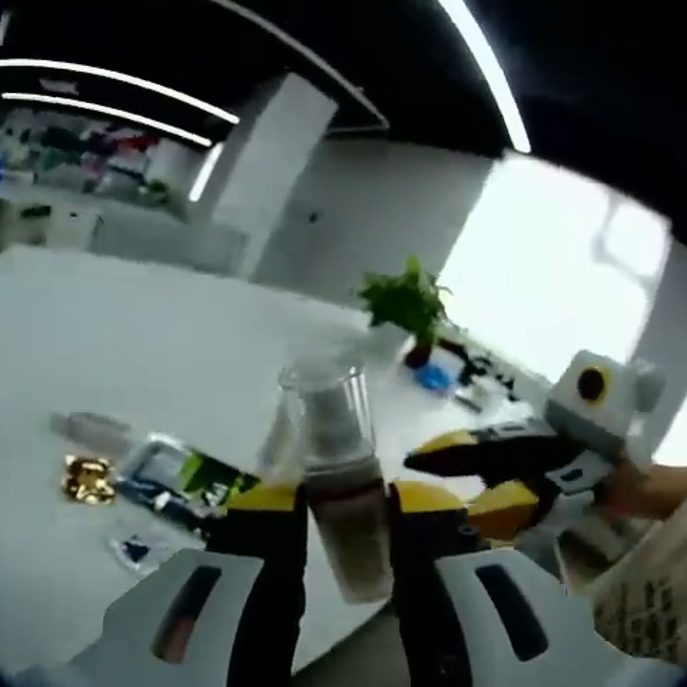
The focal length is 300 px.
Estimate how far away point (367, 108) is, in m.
2.228
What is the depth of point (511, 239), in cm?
203.8
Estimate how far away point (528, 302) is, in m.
1.982
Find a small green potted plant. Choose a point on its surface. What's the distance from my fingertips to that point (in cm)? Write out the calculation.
Where the fingertips would meet: pixel (331, 469), depth ~ 12.4 cm
Small green potted plant: pixel (404, 299), depth ~ 105.2 cm
Forward = object depth - fingertip depth = 105.2 - 12.4 = 92.8 cm
Right of the fingertips ~ 24.0 cm
Down from the fingertips ~ -23.7 cm
Distance = sqrt(forward**2 + right**2 + down**2) = sqrt(92.8**2 + 24.0**2 + (-23.7)**2) = 98.7 cm
